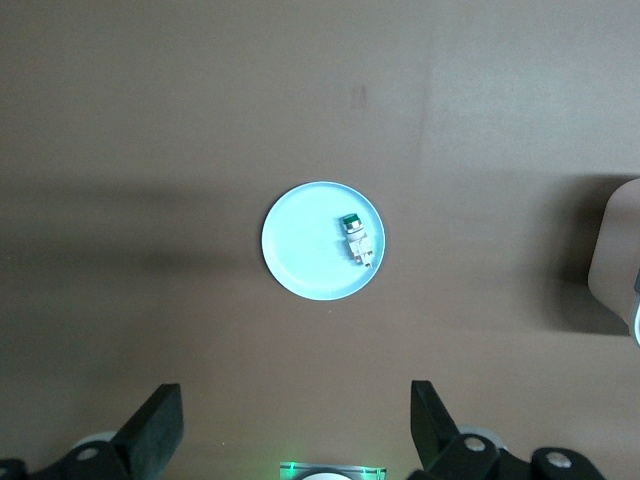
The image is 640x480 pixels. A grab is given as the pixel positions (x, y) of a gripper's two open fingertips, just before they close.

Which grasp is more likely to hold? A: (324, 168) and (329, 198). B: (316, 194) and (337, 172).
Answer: A

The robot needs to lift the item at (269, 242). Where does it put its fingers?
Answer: [[341, 243], [390, 247]]

